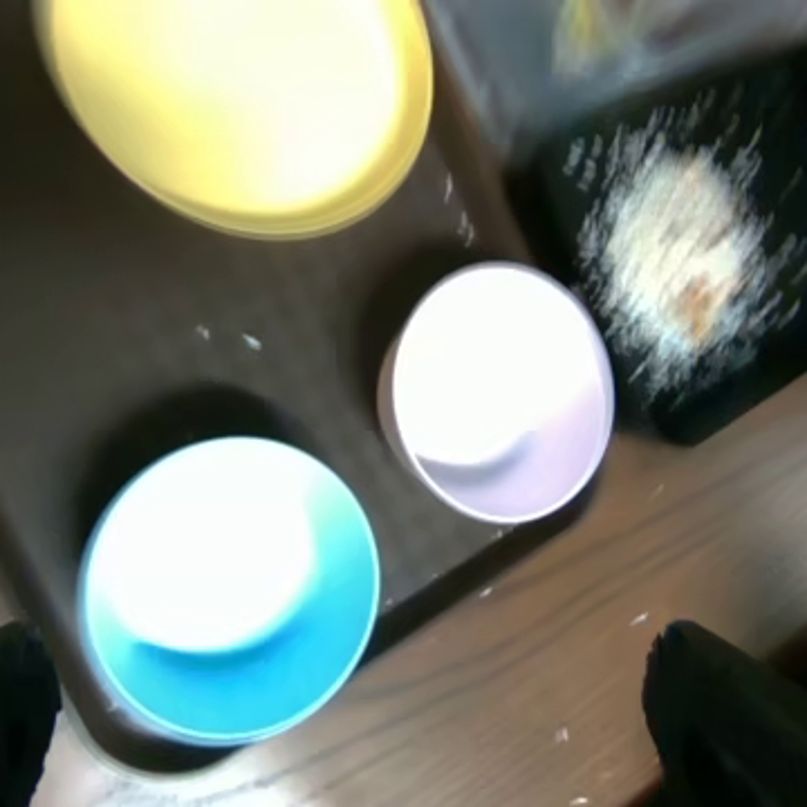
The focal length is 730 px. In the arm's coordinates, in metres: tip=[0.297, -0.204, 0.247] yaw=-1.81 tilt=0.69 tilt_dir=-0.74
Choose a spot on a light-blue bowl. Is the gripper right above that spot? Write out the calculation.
Light-blue bowl: pixel (214, 696)
Spot straight below the gripper: (134, 551)
Error right in the picture ≈ 0.033 m
Error up in the picture ≈ -0.060 m
Picture right, in the arm's axes = (cos(yaw), sin(yaw)) = (cos(-1.81), sin(-1.81)) = (-0.237, -0.972)
Picture up, in the arm's axes = (-sin(yaw), cos(yaw)) = (0.972, -0.237)
Move = error right * picture right + error up * picture up = 0.033 * (-0.237, -0.972) + (-0.060) * (0.972, -0.237) = (-0.066, -0.018) m
New position = tip + move = (0.297, -0.204) + (-0.066, -0.018) = (0.231, -0.222) m
Length of the move = sqrt((-0.066)^2 + (-0.018)^2) = 0.068 m
Lined up (within 0.02 m)? 0.068 >= 0.02, so no
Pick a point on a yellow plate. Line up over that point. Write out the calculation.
Yellow plate: pixel (249, 101)
Spot straight below the gripper: (134, 551)
Error right in the picture ≈ 0.044 m
Error up in the picture ≈ 0.216 m
Picture right, in the arm's axes = (cos(yaw), sin(yaw)) = (cos(-1.81), sin(-1.81)) = (-0.237, -0.972)
Picture up, in the arm's axes = (-sin(yaw), cos(yaw)) = (0.972, -0.237)
Move = error right * picture right + error up * picture up = 0.044 * (-0.237, -0.972) + 0.216 * (0.972, -0.237) = (0.200, -0.094) m
New position = tip + move = (0.297, -0.204) + (0.200, -0.094) = (0.497, -0.298) m
Length of the move = sqrt(0.200^2 + (-0.094)^2) = 0.221 m
Already lined up (within 0.02 m)? 0.221 >= 0.02, so no
